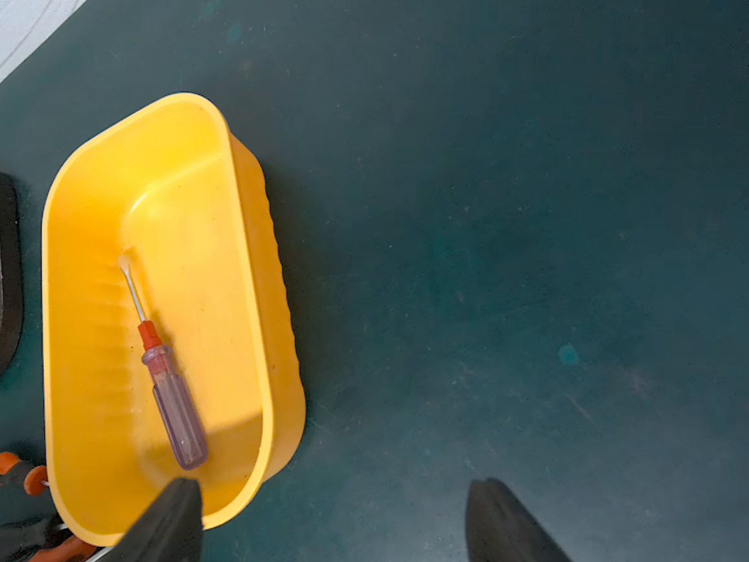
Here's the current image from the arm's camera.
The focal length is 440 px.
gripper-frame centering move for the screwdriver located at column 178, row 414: Left 9.7 cm, then down 13.9 cm.
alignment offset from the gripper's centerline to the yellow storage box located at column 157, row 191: Left 13.6 cm, then down 2.9 cm.
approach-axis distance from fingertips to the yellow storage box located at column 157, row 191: 29.3 cm.
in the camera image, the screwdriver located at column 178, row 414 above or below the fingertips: Above.
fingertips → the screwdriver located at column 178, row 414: 23.8 cm.
